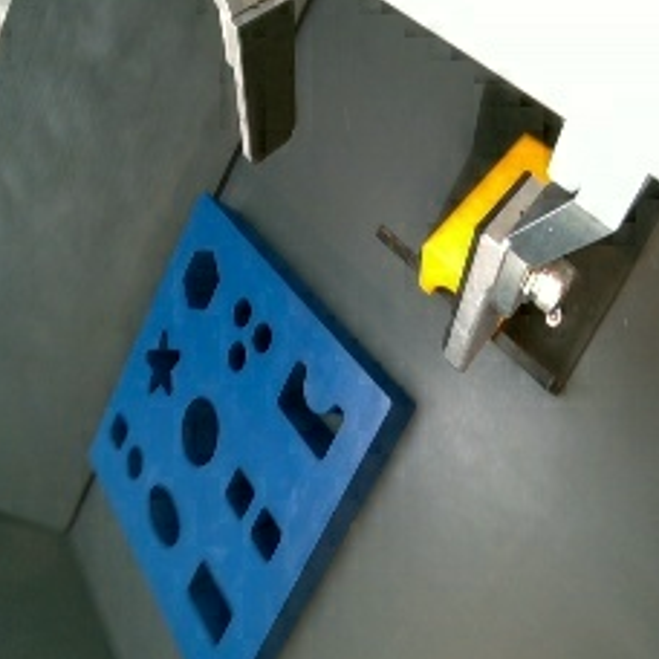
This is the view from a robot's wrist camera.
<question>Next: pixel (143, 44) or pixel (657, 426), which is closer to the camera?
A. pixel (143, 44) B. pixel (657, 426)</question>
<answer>B</answer>
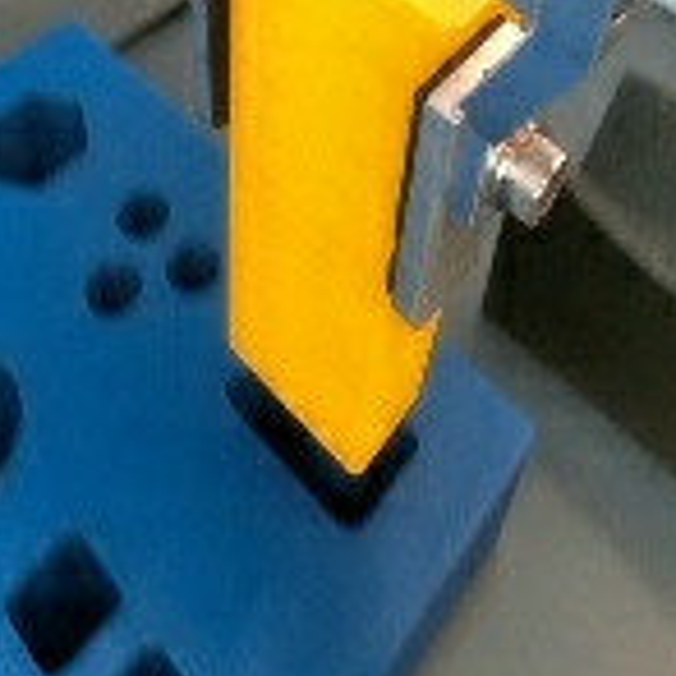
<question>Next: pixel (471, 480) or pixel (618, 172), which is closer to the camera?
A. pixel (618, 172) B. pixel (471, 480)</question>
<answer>B</answer>
